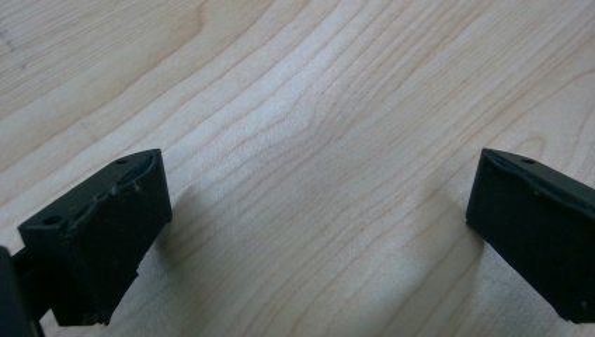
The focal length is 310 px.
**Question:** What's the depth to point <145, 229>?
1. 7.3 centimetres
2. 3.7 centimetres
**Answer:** 1.

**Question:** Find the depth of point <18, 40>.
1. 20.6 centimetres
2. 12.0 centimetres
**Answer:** 2.

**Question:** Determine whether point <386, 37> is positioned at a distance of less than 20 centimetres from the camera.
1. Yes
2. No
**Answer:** 1.

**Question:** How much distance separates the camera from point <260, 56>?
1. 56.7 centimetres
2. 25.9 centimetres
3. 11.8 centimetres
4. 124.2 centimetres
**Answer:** 3.

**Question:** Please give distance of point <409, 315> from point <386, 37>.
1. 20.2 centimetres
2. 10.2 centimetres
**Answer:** 2.

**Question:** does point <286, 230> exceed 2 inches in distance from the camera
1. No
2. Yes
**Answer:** 2.

